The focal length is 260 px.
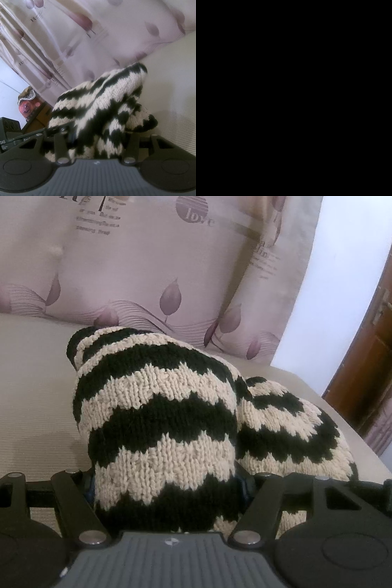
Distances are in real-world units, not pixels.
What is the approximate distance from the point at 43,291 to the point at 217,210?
1.372ft

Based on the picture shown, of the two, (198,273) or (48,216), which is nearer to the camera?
(48,216)

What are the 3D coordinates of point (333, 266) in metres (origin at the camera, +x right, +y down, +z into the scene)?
(0.456, -0.403, 0.715)

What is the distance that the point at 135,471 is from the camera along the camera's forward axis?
0.315ft

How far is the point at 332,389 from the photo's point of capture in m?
1.07

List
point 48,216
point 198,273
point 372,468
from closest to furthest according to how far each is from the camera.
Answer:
point 48,216
point 372,468
point 198,273

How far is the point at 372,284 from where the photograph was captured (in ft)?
2.65

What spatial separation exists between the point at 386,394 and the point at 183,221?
1.27 metres

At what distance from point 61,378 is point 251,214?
556 mm

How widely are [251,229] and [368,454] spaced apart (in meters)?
0.60

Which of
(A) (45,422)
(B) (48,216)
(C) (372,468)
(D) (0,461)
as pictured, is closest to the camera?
(D) (0,461)

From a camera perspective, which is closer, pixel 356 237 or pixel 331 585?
pixel 331 585

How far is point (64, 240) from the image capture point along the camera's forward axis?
0.41 m

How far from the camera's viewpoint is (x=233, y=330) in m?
0.69

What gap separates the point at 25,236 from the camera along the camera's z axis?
1.232ft

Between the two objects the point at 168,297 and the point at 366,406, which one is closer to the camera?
the point at 168,297

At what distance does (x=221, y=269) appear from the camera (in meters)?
0.59

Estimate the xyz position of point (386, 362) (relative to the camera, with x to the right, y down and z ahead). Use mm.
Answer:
(1004, -157, 1133)

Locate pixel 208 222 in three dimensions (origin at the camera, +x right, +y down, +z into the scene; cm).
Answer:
(3.6, -38.1, 51.5)

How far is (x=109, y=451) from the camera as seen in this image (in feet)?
0.33

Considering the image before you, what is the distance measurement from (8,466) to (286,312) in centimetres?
77.0

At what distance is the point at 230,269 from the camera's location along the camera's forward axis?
0.60 metres

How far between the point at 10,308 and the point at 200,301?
43.8 centimetres
